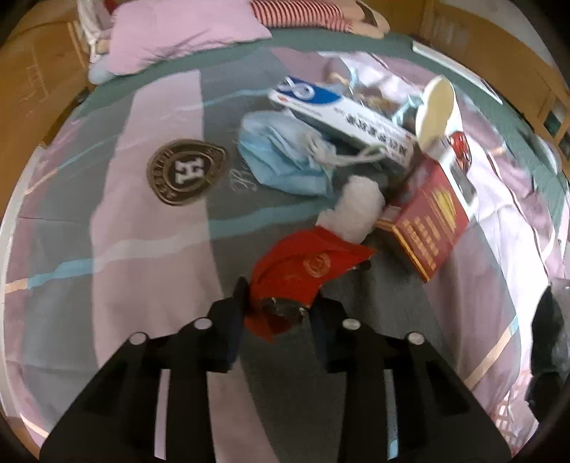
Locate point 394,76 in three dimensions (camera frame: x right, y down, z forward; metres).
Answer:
(0.237, -0.307, 0.312)

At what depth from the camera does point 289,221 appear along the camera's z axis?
16.3 centimetres

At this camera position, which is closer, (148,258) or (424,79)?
(148,258)

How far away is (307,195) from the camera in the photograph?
0.574ft

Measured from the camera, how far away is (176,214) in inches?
6.61

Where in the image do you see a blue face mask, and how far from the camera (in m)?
(281, 156), 0.166 m

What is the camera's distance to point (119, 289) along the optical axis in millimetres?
135

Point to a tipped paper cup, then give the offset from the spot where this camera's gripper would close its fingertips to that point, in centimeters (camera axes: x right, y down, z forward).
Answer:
[438,110], offset (16.8, -15.7, 2.4)

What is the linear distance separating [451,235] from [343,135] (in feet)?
0.37

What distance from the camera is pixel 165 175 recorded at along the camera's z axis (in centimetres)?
18.7

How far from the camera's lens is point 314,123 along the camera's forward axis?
0.541 feet

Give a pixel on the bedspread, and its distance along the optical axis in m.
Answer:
(106,221), 0.165 m

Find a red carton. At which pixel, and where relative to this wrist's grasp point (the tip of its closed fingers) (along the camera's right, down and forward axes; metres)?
(431, 221), offset (0.099, -0.040, -0.017)

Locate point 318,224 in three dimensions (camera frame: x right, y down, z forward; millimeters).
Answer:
(26, -3, 136)

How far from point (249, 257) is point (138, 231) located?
10.0 centimetres

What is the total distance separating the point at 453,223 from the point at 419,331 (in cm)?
8.0

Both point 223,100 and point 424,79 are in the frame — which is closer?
point 223,100

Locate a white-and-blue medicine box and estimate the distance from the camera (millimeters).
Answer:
[341, 114], 162 millimeters

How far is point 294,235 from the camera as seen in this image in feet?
0.35

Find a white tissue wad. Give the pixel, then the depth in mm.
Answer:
(360,208), 126 mm

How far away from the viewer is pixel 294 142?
155mm

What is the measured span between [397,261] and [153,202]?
20.9cm

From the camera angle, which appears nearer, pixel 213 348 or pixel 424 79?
pixel 213 348
